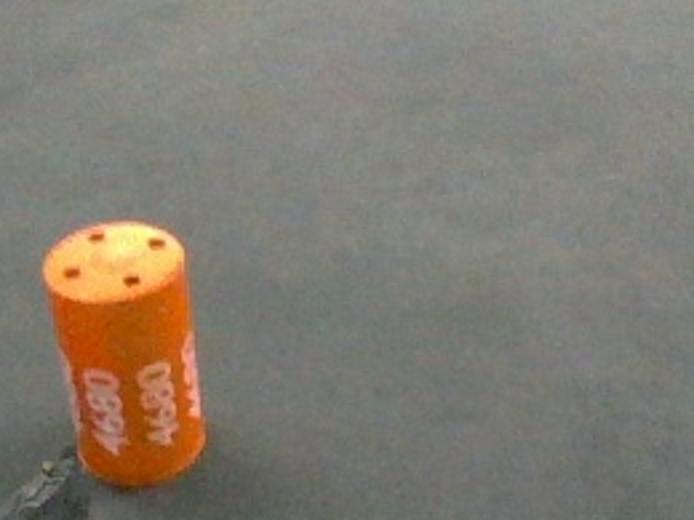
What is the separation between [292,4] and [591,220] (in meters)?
0.397

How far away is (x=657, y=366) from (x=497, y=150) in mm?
219

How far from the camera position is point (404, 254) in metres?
0.514

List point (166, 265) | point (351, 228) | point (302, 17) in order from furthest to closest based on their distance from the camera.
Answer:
1. point (302, 17)
2. point (351, 228)
3. point (166, 265)

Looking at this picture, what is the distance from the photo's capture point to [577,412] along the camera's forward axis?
1.345ft

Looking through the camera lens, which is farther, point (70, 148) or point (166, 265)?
point (70, 148)

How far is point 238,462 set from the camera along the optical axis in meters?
0.384

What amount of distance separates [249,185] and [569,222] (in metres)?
0.170

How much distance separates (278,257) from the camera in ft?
1.677

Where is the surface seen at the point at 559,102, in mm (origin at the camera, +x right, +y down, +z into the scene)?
(137, -101, 688)

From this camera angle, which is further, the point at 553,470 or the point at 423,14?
the point at 423,14

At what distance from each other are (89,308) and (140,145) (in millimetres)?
301

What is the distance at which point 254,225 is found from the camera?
53.9 centimetres

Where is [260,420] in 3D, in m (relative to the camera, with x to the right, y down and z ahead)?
(-0.032, 0.060, 0.405)

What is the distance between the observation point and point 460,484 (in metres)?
0.376

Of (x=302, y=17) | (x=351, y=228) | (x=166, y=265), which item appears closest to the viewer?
(x=166, y=265)

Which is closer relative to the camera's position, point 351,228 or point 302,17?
point 351,228

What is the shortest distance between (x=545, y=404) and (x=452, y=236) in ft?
0.446

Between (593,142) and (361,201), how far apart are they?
0.527 feet

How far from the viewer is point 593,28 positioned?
2.694 feet

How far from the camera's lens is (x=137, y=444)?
1.194 ft

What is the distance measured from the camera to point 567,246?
0.521m

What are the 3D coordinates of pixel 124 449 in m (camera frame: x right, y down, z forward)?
(-0.075, 0.064, 0.364)
